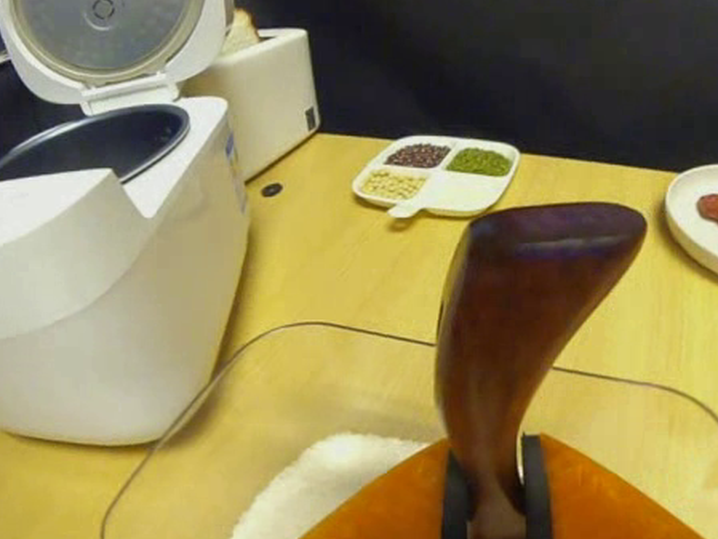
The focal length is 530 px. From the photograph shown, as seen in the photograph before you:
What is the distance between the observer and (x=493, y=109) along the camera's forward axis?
642 mm

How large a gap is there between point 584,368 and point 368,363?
0.464 ft

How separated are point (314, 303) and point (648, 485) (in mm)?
278

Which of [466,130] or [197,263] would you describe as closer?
[197,263]

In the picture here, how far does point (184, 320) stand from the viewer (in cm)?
29.4

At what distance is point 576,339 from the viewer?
0.32m

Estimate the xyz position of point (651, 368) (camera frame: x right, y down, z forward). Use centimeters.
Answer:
(18.2, 7.8, 28.5)

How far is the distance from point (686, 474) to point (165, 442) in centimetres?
31.0

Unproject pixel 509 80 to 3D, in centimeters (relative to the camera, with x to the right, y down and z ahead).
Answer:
(18.8, -27.9, 60.4)

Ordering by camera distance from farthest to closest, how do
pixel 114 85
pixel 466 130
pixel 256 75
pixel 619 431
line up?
pixel 466 130, pixel 256 75, pixel 114 85, pixel 619 431

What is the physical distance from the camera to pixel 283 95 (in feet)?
2.01

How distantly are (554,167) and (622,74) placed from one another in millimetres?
170

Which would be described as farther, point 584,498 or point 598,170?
point 598,170

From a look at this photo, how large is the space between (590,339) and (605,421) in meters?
0.08

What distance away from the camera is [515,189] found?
0.51 metres

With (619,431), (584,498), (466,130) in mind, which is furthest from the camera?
(466,130)

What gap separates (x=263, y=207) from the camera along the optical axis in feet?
1.79

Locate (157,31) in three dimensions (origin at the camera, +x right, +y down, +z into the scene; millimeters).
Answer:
(-193, -222, 381)

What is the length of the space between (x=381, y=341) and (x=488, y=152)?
0.32m

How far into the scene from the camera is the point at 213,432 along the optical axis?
306 mm

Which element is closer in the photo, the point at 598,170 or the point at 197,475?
the point at 197,475

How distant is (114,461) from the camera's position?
0.952 ft

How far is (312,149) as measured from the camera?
65.9cm
